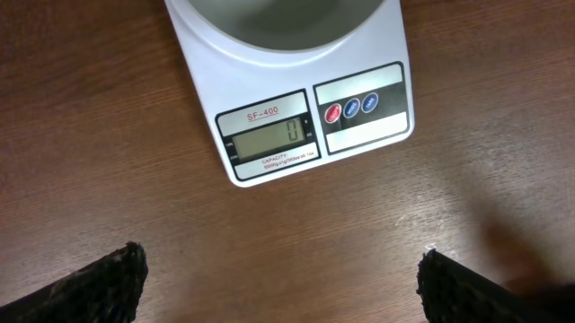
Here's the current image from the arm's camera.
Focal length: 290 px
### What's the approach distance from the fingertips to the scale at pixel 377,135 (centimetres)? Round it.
The scale at pixel 377,135 is 15 centimetres ahead.

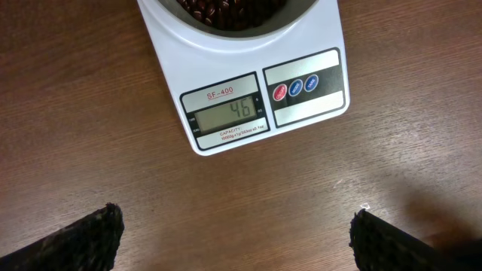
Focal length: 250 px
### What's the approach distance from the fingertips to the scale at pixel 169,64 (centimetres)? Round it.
The scale at pixel 169,64 is 13 centimetres ahead.

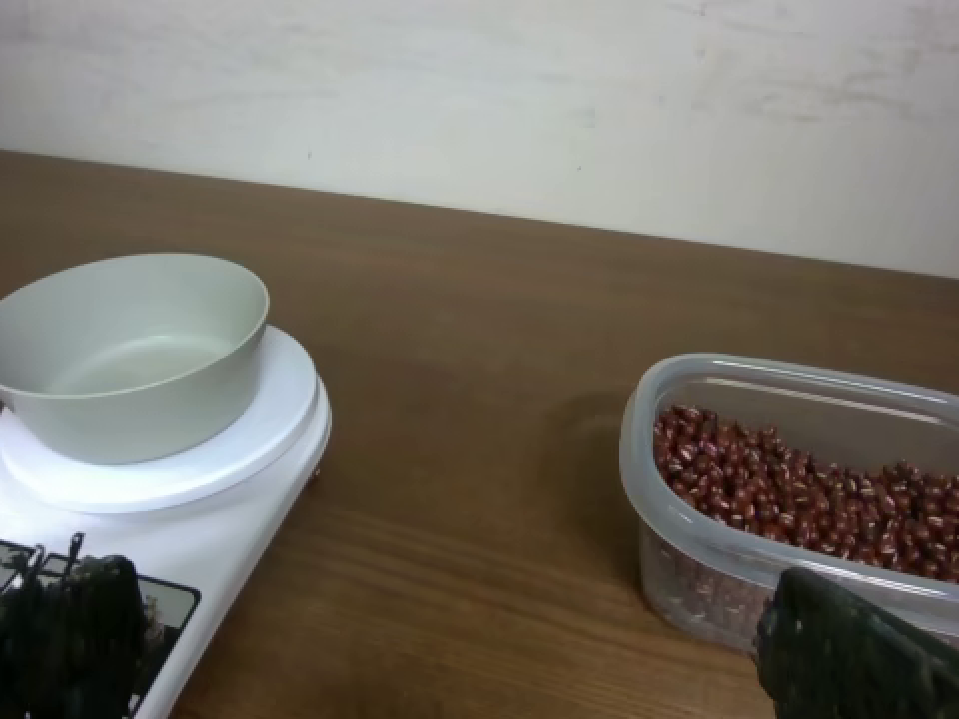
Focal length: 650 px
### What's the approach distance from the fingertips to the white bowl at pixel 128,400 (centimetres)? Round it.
The white bowl at pixel 128,400 is 14 centimetres ahead.

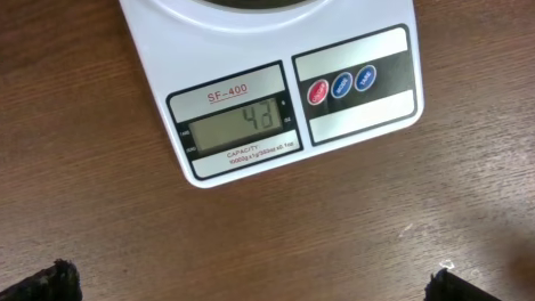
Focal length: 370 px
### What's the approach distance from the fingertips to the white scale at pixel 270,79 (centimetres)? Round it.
The white scale at pixel 270,79 is 14 centimetres ahead.

